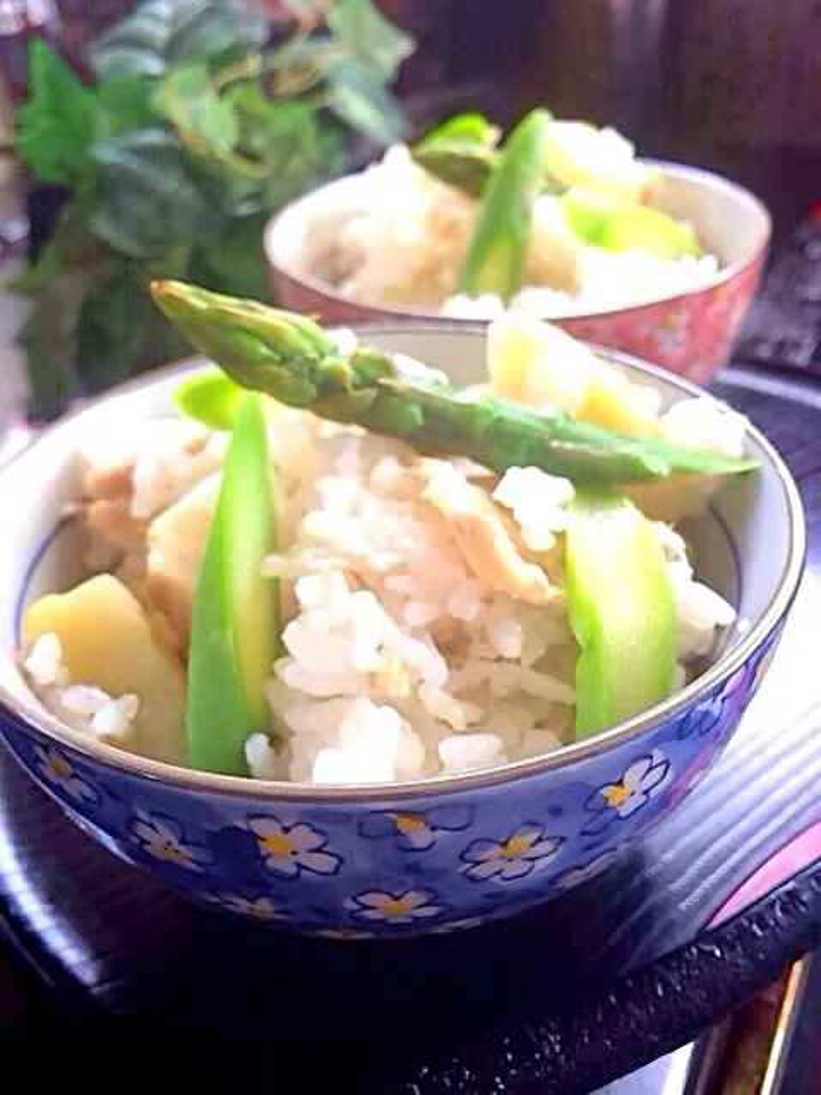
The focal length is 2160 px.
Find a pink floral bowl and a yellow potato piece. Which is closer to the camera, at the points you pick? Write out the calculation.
Pink floral bowl: pixel (628, 328), depth ≈ 43.0 cm
Yellow potato piece: pixel (117, 658), depth ≈ 35.5 cm
Depths: 35.5 < 43.0
Closer: yellow potato piece
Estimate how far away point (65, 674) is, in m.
0.354
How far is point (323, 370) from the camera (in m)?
0.363
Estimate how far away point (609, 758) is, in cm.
31.6
